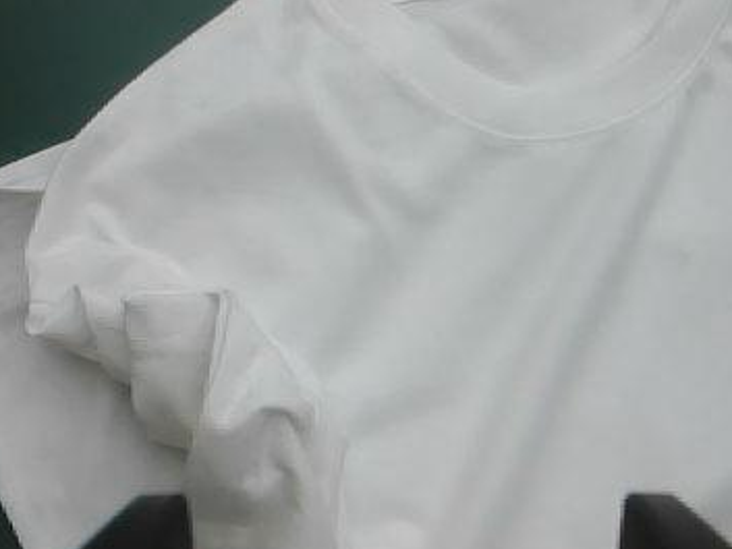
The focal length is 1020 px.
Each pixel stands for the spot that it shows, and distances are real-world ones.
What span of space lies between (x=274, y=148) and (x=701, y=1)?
18.1 cm

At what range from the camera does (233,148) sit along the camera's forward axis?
384 millimetres

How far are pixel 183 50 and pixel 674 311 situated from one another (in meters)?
0.209

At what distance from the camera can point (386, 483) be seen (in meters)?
0.355

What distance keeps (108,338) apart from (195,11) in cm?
13.7

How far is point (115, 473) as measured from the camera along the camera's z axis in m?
0.353

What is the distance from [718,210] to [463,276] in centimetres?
10.2

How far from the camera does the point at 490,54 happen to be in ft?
1.309

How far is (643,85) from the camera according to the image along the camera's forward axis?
1.309 feet

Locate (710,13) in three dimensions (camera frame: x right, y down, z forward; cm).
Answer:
(13.7, -10.4, 40.8)

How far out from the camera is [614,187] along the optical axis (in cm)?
38.8

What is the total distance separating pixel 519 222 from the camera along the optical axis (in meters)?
0.383

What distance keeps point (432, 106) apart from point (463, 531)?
0.159m

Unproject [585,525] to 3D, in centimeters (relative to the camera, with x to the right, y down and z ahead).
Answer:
(7.7, 8.8, 35.6)

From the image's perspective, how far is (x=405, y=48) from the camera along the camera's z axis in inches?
15.66

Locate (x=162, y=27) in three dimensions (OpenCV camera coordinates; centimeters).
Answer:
(-7.7, -9.3, 39.5)

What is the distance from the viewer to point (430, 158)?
15.24 inches
